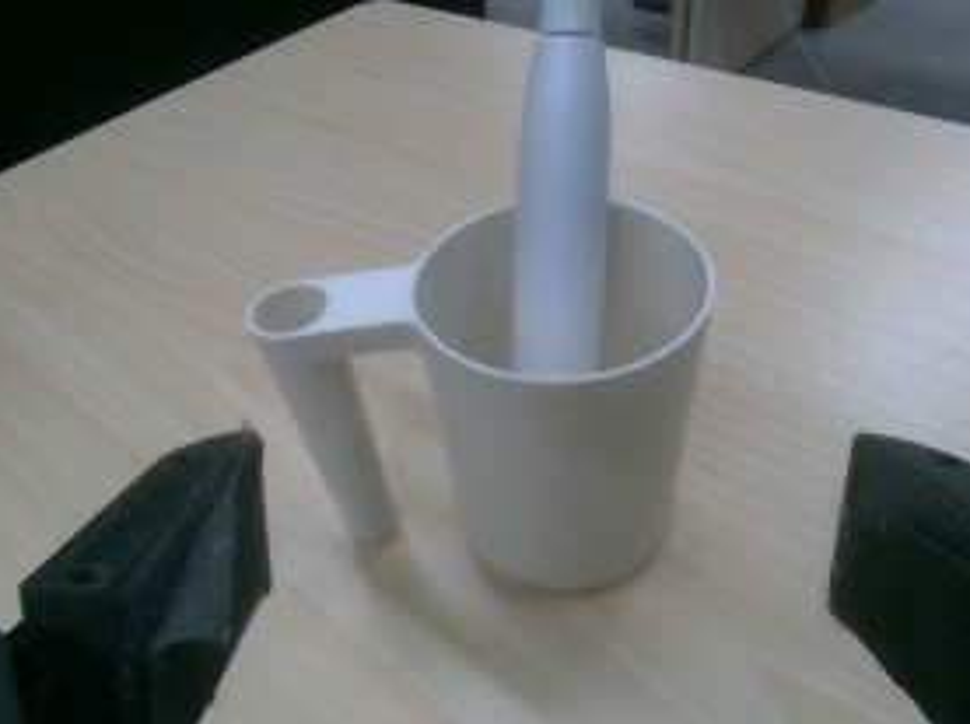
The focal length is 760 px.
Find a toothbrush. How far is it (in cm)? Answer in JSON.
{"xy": [562, 173], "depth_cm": 18.7}
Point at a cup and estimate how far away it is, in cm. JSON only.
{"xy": [572, 421], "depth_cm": 17.2}
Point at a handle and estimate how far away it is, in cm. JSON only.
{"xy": [323, 396], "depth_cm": 20.2}
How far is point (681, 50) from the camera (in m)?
1.510
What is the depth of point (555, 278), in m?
0.197
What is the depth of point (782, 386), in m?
0.288
